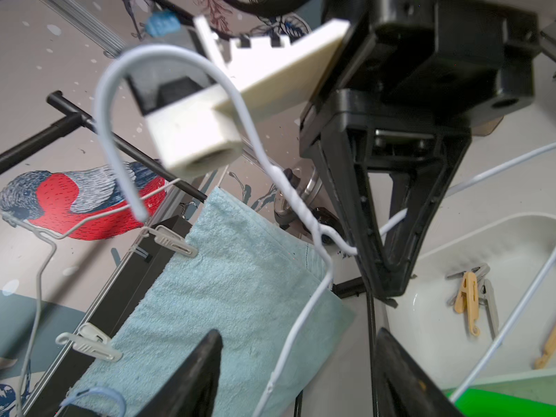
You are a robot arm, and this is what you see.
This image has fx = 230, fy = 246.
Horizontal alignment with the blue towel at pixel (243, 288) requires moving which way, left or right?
Left.

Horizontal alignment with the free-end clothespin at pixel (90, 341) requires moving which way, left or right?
Left.

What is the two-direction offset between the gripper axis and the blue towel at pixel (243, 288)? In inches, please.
To center the blue towel at pixel (243, 288) on the tool axis, the gripper moves 3.2 in to the left and 7.2 in down.

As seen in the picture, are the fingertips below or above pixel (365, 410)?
The fingertips appear above pixel (365, 410) in the picture.

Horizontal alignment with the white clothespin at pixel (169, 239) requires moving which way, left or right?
Left.

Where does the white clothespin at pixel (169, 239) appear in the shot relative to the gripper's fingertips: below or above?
The white clothespin at pixel (169, 239) appears above the gripper's fingertips in the shot.

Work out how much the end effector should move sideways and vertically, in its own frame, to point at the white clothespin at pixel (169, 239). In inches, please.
Go 6.3 in to the left and 3.2 in down.

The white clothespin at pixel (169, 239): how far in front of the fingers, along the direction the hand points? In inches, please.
The white clothespin at pixel (169, 239): 7.1 in.

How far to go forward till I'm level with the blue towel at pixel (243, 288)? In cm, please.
Approx. 20.3 cm.

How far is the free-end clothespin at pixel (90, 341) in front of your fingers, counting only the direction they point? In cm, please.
That'd be 11.3 cm.

